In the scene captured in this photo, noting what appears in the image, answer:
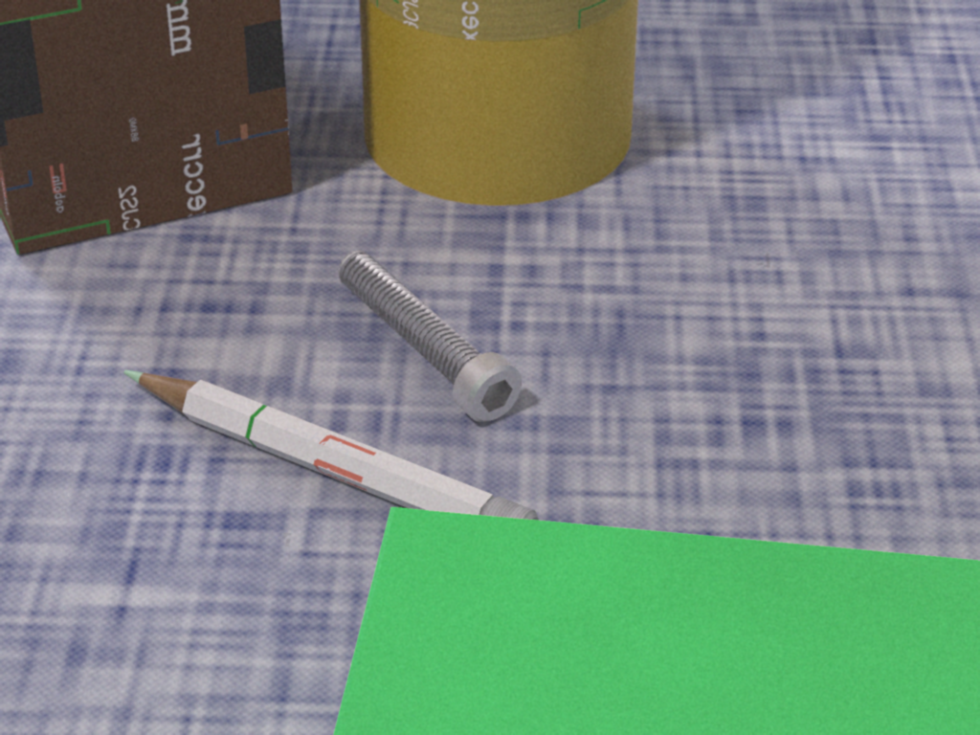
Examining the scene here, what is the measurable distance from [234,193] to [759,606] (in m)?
0.21

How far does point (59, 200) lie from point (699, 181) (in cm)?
13.6

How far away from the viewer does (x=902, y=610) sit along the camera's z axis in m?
0.28

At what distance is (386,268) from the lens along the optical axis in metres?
0.44

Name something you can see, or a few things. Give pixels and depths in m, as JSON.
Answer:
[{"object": "bolt", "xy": [434, 340], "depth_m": 0.404}]

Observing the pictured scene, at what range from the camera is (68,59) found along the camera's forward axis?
419 mm

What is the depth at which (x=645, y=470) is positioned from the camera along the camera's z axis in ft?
1.27

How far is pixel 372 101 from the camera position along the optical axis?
0.46 m

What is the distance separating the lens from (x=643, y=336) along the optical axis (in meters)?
0.42

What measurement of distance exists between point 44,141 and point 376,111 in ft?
0.24

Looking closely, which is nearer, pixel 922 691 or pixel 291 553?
pixel 922 691

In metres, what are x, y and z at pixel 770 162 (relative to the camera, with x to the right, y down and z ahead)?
(0.062, -0.045, 0.471)

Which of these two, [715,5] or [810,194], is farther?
[715,5]

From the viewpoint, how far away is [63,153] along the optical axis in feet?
1.41

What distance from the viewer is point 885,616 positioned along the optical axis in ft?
0.90

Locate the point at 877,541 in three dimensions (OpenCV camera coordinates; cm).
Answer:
(6.8, 3.0, 37.4)

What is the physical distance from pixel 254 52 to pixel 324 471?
3.91 inches

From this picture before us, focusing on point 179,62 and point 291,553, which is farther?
point 179,62
